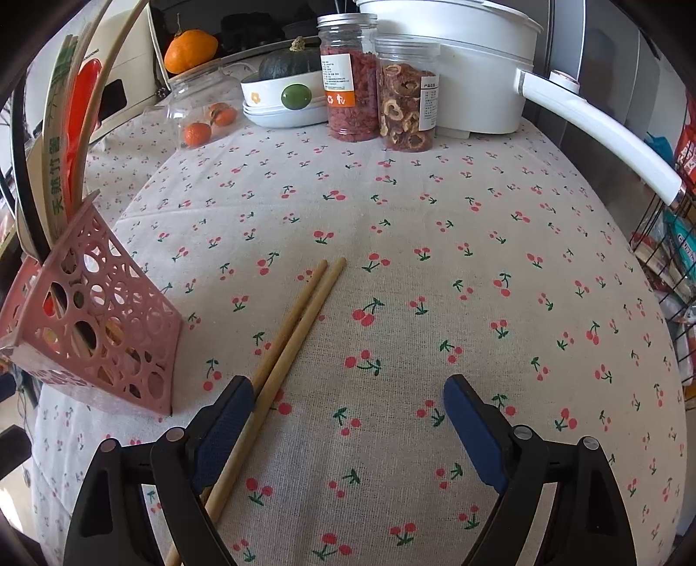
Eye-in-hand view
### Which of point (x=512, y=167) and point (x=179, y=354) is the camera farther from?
point (x=512, y=167)

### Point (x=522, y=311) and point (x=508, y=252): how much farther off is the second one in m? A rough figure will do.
0.02

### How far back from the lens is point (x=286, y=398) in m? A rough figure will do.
0.12

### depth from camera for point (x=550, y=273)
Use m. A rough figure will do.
0.15

